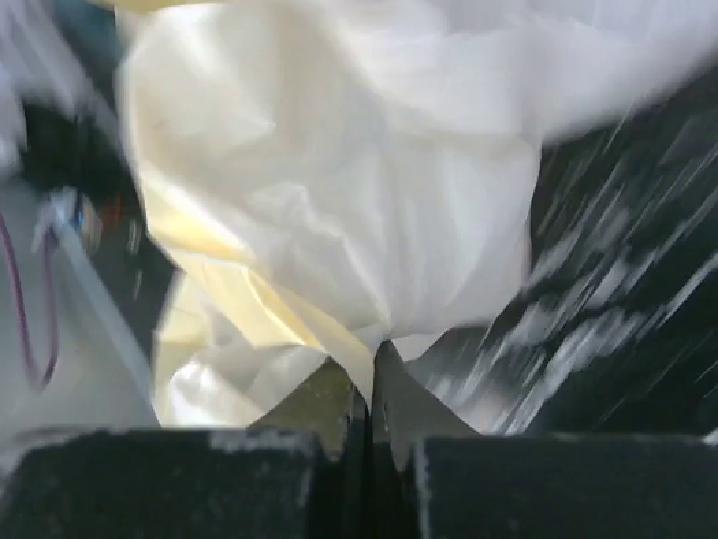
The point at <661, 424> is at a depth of 0.429m.
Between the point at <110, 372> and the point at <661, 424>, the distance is 0.550m.
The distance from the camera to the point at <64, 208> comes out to 0.649m.
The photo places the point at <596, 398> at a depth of 0.447m.
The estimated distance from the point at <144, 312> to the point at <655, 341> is 0.507m.
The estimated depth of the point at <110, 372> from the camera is 0.597m.
